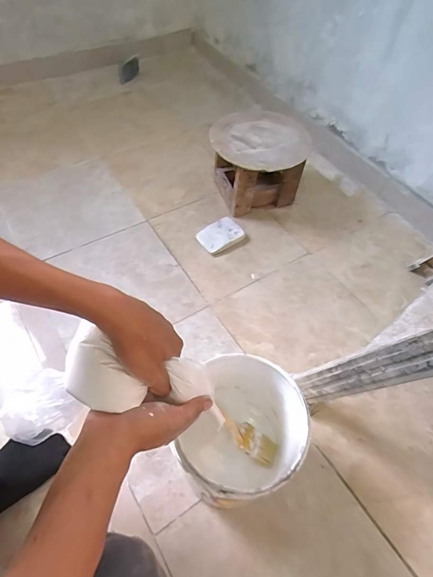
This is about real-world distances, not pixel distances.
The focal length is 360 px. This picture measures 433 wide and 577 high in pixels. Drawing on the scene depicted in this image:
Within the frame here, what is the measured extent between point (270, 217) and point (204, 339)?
1.276 feet

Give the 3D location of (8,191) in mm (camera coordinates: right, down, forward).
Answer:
(-527, -245, 900)

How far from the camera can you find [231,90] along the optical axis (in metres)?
1.199

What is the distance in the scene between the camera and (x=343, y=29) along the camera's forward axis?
2.848ft

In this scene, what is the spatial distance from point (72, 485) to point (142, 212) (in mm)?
710

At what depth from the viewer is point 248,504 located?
57.1cm

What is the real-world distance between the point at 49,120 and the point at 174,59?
516 millimetres

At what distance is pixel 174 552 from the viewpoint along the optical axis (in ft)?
1.710

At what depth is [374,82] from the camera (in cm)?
87.5

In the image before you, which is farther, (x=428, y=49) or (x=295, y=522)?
(x=428, y=49)

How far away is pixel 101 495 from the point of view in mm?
296

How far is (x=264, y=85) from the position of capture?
115.2cm

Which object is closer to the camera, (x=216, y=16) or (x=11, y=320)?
(x=11, y=320)

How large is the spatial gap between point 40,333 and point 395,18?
1012 mm

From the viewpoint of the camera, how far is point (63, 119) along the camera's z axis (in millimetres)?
1052

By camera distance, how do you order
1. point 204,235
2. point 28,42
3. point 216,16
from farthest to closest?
1. point 216,16
2. point 28,42
3. point 204,235

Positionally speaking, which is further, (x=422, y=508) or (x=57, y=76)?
(x=57, y=76)

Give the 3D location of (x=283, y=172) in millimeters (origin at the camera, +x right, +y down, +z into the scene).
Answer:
(161, -280, 856)

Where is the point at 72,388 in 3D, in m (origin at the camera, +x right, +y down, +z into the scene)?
(-0.140, 0.097, 0.345)

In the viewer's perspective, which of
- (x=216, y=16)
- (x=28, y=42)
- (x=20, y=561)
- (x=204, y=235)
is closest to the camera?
(x=20, y=561)

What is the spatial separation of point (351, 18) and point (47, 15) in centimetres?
88.5

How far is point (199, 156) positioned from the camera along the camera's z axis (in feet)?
3.350

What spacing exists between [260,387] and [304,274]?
0.346 m
